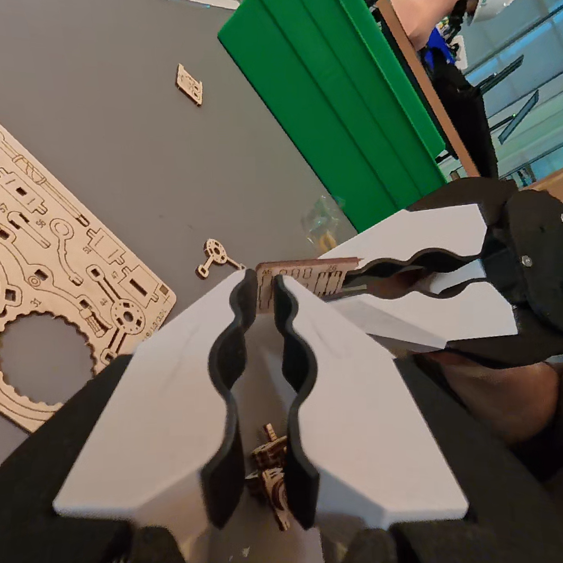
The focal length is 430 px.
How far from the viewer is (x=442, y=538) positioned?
5.9 centimetres

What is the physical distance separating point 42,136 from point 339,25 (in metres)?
0.274

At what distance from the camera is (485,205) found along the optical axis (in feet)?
0.680

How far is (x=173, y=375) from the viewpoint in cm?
8.7

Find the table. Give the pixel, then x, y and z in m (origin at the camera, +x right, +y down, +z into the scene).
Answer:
[64, 35], at (-0.114, -0.127, 0.231)

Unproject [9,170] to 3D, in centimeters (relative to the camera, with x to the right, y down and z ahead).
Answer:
(-10.5, -4.2, 16.5)

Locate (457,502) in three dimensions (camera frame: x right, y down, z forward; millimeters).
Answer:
(27, 34, 64)

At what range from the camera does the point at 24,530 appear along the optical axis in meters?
0.058

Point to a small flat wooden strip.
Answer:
(306, 277)

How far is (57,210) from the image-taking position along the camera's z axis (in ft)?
0.569

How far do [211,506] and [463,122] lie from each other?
1.714 m

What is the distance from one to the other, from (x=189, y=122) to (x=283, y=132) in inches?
6.09

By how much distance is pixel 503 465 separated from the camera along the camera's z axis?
7.0cm

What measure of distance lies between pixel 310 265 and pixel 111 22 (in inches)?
8.77

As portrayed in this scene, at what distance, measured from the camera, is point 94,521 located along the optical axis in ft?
0.195

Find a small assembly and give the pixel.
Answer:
[270, 473]

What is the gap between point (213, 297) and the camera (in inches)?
4.51
